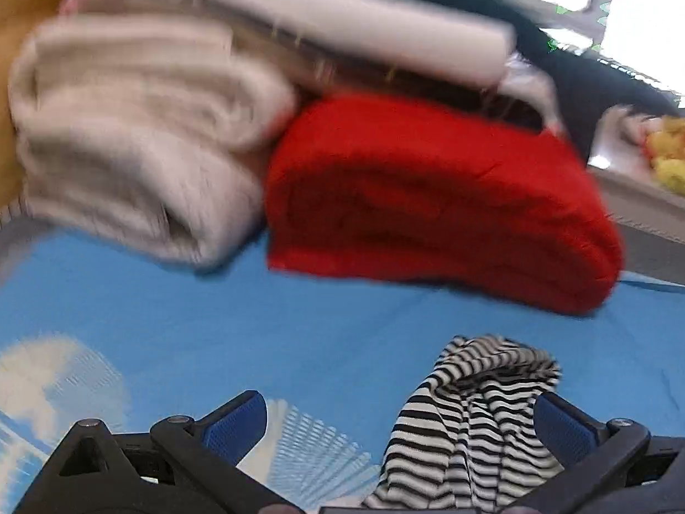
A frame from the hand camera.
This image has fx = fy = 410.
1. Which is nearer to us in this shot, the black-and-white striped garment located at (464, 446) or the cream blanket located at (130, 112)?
The black-and-white striped garment
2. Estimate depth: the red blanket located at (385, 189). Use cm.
52.6 cm
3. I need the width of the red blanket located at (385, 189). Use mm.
249 mm
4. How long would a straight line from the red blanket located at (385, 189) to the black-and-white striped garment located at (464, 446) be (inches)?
13.0 in
